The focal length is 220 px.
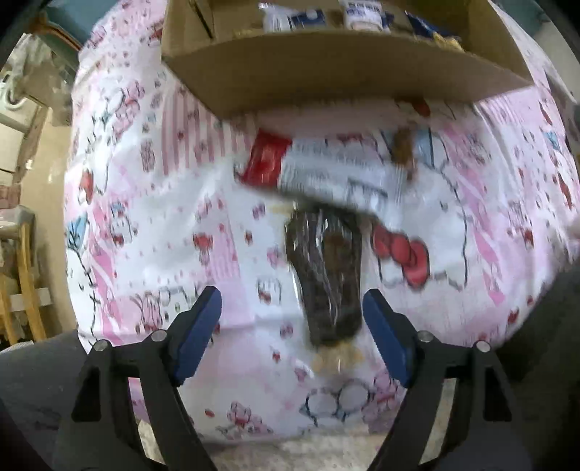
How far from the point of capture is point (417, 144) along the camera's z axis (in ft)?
0.500

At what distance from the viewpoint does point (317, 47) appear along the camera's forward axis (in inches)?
3.12

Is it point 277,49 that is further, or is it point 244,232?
point 244,232

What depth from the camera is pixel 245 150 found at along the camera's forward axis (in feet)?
0.498

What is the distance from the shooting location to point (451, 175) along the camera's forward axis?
148 mm

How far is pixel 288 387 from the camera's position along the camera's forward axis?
12.8 cm

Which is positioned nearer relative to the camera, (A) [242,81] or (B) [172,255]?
(A) [242,81]

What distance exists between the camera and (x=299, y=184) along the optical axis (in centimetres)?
13.0

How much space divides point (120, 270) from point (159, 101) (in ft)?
0.514

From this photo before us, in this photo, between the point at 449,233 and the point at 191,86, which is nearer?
the point at 191,86

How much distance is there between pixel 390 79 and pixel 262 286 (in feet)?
0.556

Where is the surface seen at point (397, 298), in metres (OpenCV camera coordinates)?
(0.073, 0.046, 0.137)

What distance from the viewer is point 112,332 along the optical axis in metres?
0.135

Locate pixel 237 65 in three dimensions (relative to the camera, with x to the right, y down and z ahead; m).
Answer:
(-0.027, -0.083, 0.087)

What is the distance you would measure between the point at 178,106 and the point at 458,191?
24.9cm

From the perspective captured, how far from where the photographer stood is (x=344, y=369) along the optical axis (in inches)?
5.06

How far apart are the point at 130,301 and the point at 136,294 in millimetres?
11
